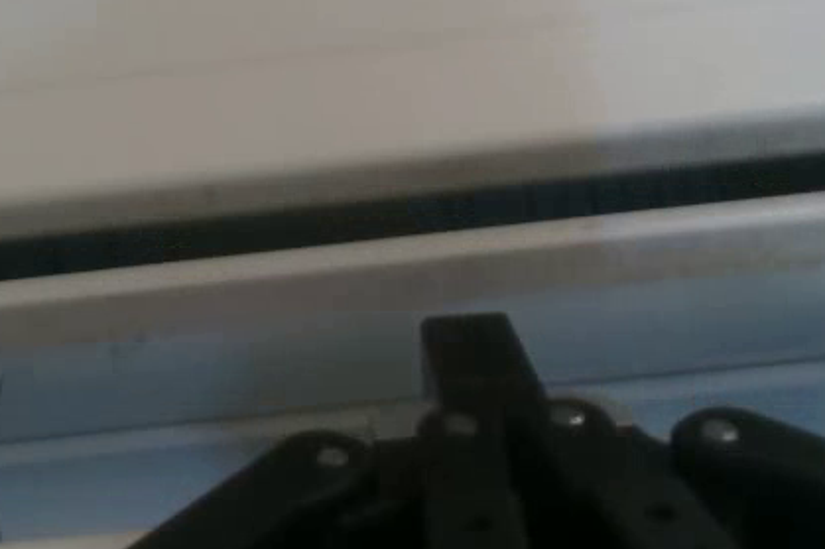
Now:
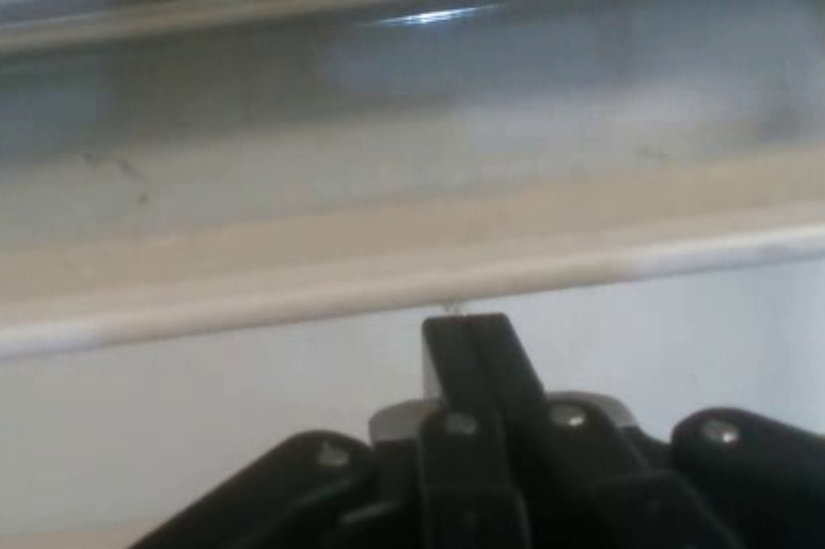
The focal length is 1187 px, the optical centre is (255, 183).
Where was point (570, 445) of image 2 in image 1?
on the gripper
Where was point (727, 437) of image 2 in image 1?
on the gripper
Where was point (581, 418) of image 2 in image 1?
on the gripper
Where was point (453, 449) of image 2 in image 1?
on the gripper
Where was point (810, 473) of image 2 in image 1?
on the gripper
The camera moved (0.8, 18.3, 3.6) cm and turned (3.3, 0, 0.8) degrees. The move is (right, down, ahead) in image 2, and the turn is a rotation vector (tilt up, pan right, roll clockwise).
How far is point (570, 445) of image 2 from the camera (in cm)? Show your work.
Same point in image 1: it moves with the camera, so can't triangulate
Depth by eye: about 12.9 cm
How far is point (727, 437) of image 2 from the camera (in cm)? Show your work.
Same point in image 1: it moves with the camera, so can't triangulate
Depth by eye: about 13.2 cm
